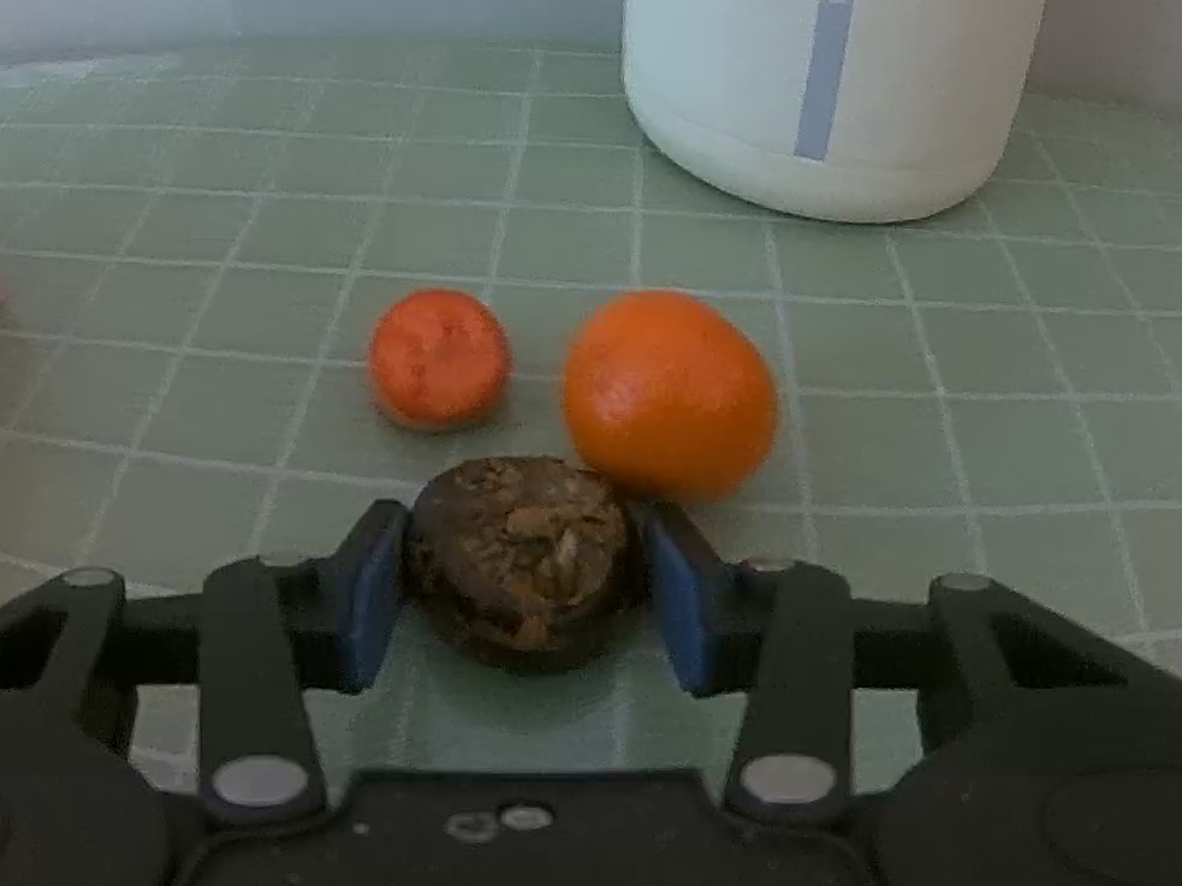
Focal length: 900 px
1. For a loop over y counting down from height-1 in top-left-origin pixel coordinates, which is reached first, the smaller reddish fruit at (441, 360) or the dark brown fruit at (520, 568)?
the dark brown fruit
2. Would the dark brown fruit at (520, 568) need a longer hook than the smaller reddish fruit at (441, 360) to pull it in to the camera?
no
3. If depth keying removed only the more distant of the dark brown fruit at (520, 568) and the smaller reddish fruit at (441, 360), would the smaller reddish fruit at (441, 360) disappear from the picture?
yes
